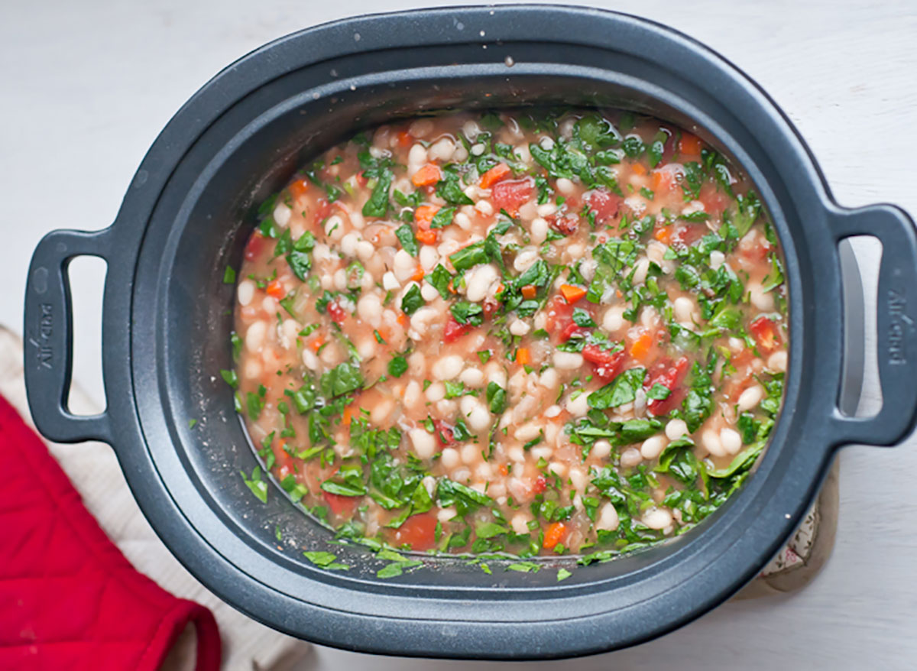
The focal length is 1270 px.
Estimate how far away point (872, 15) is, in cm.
61.9
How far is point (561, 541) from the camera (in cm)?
61.5
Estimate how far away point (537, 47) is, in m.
0.57
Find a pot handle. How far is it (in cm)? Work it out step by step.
Location: (58, 336)
Edges: (58, 441), (59, 230)
Span in pixels = √((59 - 58)² + (441 - 230)²) = 211 px
True span ≈ 9.7 cm
Distance = focal length × true span / span in pixels = 1270 × 9.7 / 211 = 58.4 cm
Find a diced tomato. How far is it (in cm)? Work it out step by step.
Location: (669, 382)
Edges: (656, 415), (682, 357)
Span in pixels = √((682 - 656)² + (415 - 357)²) = 64 px
True span ≈ 3.0 cm
Distance = focal length × true span / span in pixels = 1270 × 3.0 / 64 = 59.5 cm
